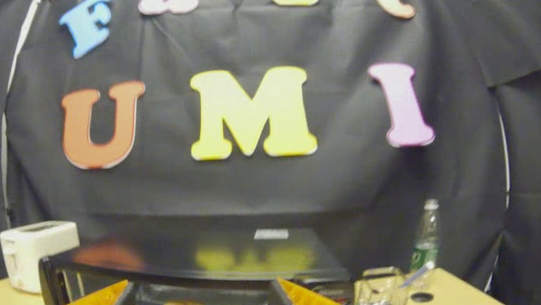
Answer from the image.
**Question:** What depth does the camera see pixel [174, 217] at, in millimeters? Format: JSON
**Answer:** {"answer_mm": 711}

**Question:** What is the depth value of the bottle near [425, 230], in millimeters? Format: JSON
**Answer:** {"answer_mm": 535}

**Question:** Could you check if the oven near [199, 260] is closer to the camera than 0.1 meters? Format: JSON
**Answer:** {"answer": false}

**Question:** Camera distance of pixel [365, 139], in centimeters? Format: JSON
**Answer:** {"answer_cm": 78.2}

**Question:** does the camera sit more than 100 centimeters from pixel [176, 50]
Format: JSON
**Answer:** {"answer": false}

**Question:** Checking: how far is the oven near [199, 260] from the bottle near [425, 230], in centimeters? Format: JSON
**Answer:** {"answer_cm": 52.2}

